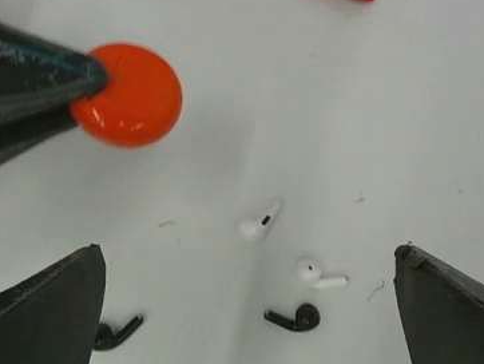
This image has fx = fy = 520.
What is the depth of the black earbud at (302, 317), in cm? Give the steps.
Real size ≈ 2.6 cm
Endpoints: (275, 323), (318, 314)
Apparent size = √((318 - 275)² + (323 - 314)²) = 44 px
Depth = focal length · real size / apparent size = 520 · 2.6 / 44 = 30.7 cm
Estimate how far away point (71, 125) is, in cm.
23.0
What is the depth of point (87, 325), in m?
0.133
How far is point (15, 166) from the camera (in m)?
0.318
